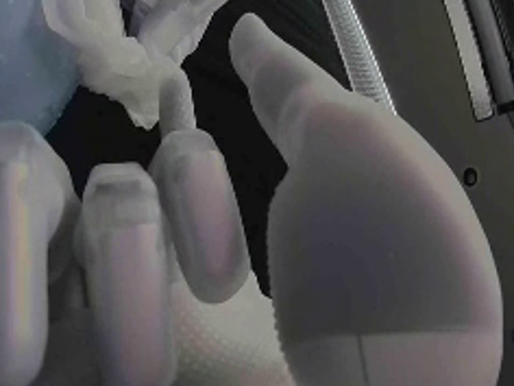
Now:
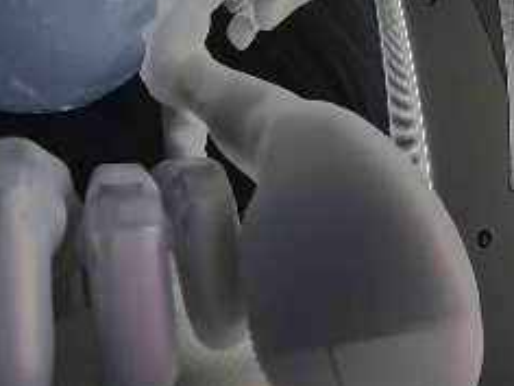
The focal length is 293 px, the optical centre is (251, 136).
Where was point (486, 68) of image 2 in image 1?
[435, 16]
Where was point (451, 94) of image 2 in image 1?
[408, 53]
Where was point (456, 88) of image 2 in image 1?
[411, 45]
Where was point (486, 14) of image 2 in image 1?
out of view
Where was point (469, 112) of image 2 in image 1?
[428, 63]
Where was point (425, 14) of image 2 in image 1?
out of view
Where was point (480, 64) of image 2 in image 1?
[428, 14]
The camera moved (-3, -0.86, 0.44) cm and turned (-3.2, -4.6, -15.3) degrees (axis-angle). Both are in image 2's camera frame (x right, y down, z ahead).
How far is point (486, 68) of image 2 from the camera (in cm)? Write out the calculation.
Same point in image 1: (435, 16)
Lens distortion: too large to triangulate
Estimated depth ≈ 136.1 cm
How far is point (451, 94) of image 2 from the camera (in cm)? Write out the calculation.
Same point in image 1: (408, 53)
Lens distortion: too large to triangulate
Estimated depth ≈ 149.9 cm
